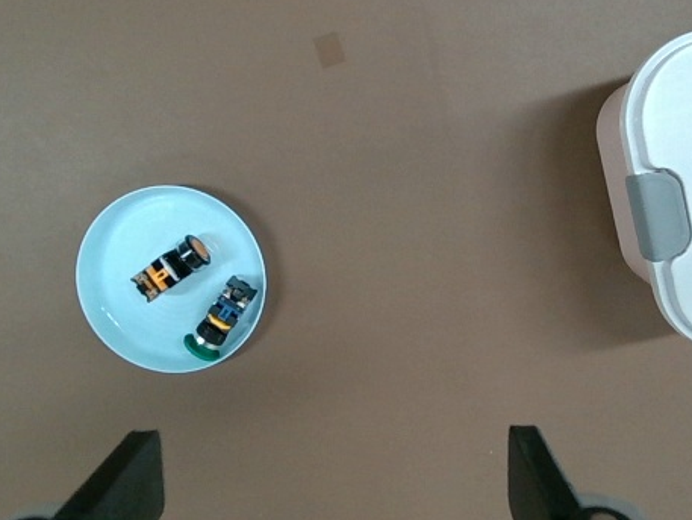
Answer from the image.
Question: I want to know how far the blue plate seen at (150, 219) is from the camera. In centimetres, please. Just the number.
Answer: 57.5

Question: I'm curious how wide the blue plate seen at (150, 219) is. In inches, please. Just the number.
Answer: 7.3

